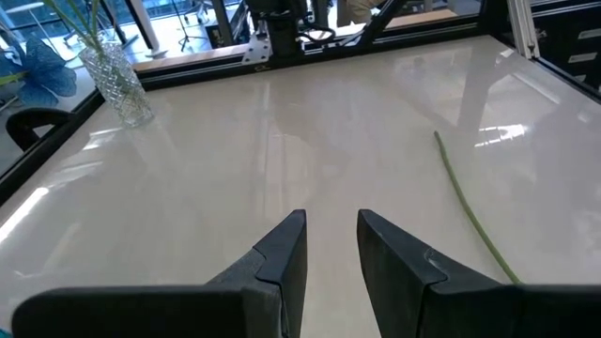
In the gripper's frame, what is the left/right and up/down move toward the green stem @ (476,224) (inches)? Move 5.1 inches to the right and 2.7 inches down.
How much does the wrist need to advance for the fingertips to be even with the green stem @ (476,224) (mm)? Looks like 121 millimetres.
